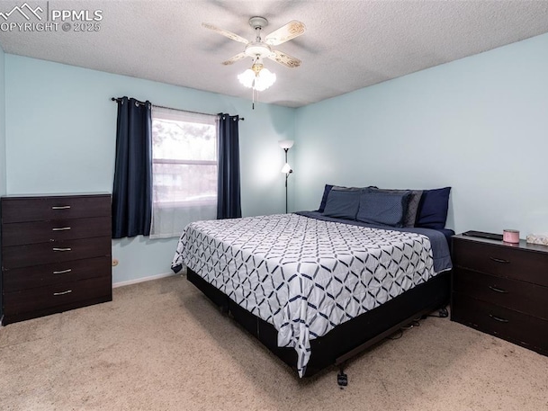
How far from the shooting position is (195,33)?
2391 mm

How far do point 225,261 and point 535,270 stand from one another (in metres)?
2.28

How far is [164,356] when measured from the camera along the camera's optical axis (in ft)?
6.66

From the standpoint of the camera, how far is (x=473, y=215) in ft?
9.26

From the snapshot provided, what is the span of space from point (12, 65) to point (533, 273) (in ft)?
15.9

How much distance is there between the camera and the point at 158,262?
371cm

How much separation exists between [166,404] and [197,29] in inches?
104

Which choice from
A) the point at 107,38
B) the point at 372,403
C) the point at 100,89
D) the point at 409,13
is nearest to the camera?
the point at 372,403

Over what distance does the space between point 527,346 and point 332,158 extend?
3.01 m

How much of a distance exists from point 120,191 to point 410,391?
10.9 ft

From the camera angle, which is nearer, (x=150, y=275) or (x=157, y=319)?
(x=157, y=319)

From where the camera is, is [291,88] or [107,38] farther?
[291,88]

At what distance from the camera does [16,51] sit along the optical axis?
2.75 m

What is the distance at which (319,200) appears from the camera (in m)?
4.60

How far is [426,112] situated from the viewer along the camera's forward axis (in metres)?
3.17

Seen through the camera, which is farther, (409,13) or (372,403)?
(409,13)

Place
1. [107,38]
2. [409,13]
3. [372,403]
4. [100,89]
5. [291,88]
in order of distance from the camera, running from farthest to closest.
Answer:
[291,88] → [100,89] → [107,38] → [409,13] → [372,403]

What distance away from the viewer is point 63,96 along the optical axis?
3.05 m

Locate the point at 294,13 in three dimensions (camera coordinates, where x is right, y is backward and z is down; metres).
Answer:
(0.15, -2.08, -1.40)

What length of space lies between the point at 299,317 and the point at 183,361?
1.00m

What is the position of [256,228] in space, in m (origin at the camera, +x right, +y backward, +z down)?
(-0.16, -2.77, 0.23)

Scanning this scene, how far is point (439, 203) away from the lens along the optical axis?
291 centimetres

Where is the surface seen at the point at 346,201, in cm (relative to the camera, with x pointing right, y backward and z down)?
(89, -346, -5)
